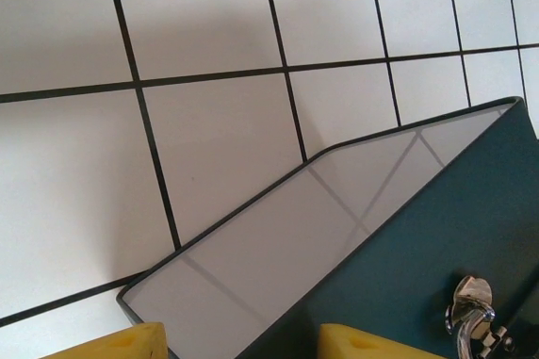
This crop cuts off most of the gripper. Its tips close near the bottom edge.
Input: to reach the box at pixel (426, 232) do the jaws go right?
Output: yes
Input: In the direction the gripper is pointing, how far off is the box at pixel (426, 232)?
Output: 1.2 inches
